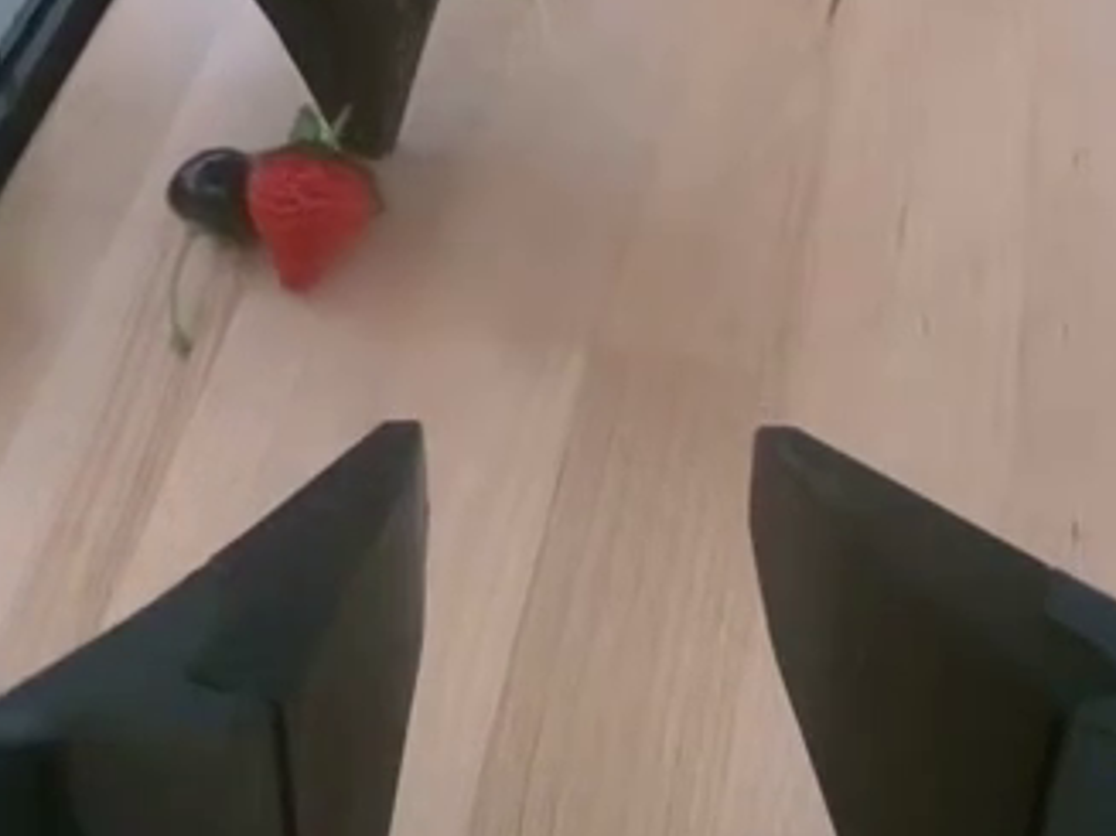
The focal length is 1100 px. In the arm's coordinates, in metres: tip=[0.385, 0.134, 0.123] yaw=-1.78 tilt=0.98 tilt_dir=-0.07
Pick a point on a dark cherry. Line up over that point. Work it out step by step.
Dark cherry: at (206, 192)
Going straight down, the gripper lands at: (677, 776)
Error right in the picture ≈ -0.109 m
Error up in the picture ≈ 0.143 m
Picture right, in the arm's axes = (cos(yaw), sin(yaw)) = (cos(-1.78), sin(-1.78)) = (-0.208, -0.978)
Picture up, in the arm's axes = (-sin(yaw), cos(yaw)) = (0.978, -0.208)
Move = error right × picture right + error up × picture up = -0.109 × (-0.208, -0.978) + 0.143 × (0.978, -0.208) = (0.163, 0.077) m
Target = tip + move = (0.385, 0.134) + (0.163, 0.077) = (0.548, 0.211) m
Length of the move = √(0.163² + 0.077²) = 0.180 m
Lined up to begin with (within 0.02 m)? 0.180 ≥ 0.02, so no
